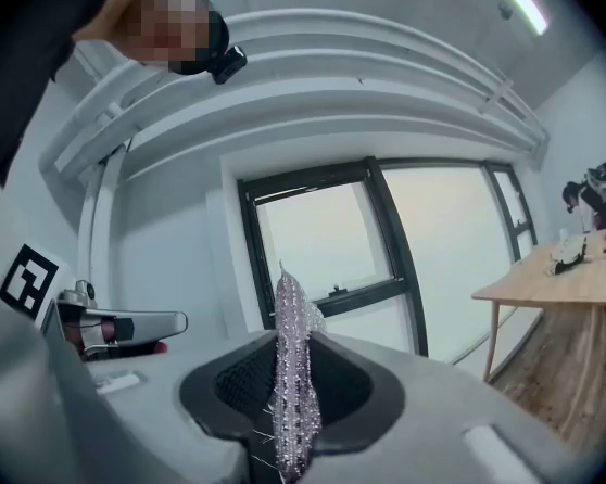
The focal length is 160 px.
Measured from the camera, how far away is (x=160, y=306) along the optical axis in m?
0.582

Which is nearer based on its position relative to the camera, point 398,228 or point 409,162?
point 398,228

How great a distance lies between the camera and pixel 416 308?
861 millimetres

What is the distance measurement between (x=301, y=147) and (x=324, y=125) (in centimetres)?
18.1

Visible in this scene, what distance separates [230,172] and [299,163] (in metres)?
0.427

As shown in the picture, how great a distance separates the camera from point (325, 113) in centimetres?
84.5

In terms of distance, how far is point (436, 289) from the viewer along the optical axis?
0.980 meters

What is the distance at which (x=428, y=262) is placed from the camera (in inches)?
40.19

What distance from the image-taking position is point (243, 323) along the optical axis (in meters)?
0.586

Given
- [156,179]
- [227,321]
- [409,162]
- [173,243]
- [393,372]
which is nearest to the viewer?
[393,372]

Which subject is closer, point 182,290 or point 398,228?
point 182,290

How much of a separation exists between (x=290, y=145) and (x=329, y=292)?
0.884m

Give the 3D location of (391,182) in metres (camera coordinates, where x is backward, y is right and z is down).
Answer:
(-1.144, 0.681, -0.459)

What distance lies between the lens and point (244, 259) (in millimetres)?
798

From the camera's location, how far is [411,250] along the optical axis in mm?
1035

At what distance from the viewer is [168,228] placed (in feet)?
2.172

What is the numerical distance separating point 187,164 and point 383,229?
1.236 meters

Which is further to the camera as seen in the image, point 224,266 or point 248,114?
point 248,114

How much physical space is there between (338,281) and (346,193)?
604mm

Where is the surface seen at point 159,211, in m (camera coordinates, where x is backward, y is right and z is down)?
(-0.679, -0.748, -0.169)

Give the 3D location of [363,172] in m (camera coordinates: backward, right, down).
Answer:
(-1.055, 0.417, -0.486)

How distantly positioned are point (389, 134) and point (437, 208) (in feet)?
2.424

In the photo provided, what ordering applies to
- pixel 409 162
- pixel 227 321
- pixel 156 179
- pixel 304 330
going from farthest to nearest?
pixel 409 162
pixel 156 179
pixel 227 321
pixel 304 330
